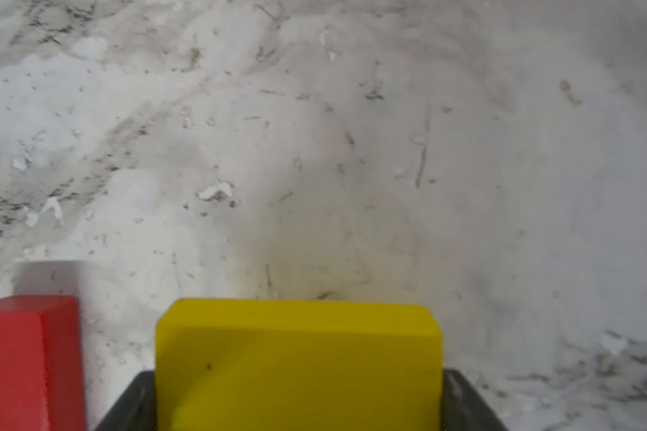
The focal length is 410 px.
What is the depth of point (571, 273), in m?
0.104
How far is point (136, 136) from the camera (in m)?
0.133
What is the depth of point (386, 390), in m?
0.085
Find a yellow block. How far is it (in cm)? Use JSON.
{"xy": [291, 385], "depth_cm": 8.5}
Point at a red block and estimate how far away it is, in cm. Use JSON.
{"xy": [24, 328], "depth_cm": 12.7}
